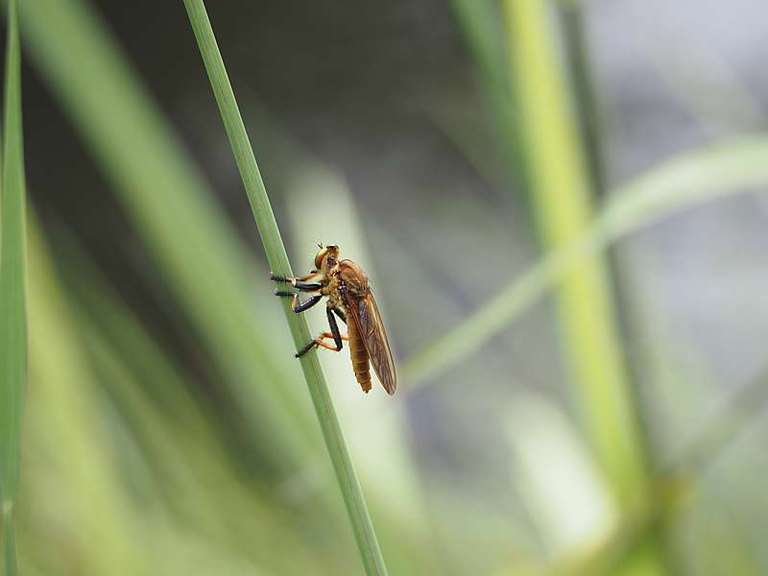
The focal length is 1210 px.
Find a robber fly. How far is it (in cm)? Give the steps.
Position in the image: (347, 308)
Opposite edges: (316, 256), (393, 393)
Span in the image = √((393 − 316)² + (393 − 256)²) = 157 px
Actual span ≈ 2.0 cm
Distance = focal length × actual span ÷ span in the image = 1210 × 2.0 ÷ 157 = 15.4 cm
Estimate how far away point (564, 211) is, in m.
0.174
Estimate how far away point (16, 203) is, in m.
0.104
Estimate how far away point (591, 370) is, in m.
0.175
